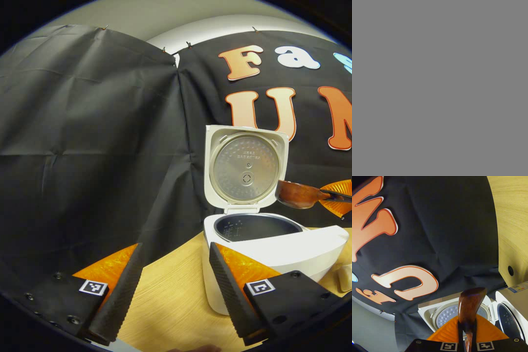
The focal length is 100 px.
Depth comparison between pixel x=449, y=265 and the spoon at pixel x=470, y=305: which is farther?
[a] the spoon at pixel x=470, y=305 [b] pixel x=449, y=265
[b]
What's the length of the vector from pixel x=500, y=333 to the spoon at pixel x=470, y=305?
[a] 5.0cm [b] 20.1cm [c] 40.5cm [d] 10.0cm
[a]
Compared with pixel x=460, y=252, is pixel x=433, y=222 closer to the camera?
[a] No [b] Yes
[b]
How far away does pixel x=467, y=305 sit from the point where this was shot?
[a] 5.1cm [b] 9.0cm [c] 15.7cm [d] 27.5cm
[b]
